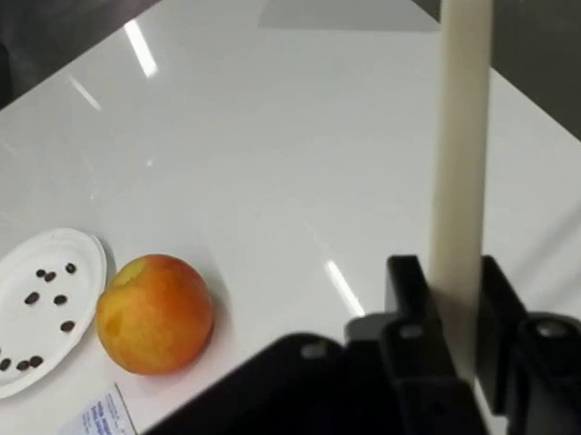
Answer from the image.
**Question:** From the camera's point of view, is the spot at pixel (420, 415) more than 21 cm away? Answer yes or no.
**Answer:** no

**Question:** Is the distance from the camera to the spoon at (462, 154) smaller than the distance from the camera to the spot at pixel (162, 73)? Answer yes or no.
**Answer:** yes

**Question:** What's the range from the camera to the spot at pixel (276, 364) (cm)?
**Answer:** Roughly 11.7 cm.

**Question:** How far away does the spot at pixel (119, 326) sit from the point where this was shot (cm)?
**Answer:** It's roughly 43.3 cm from the lens.

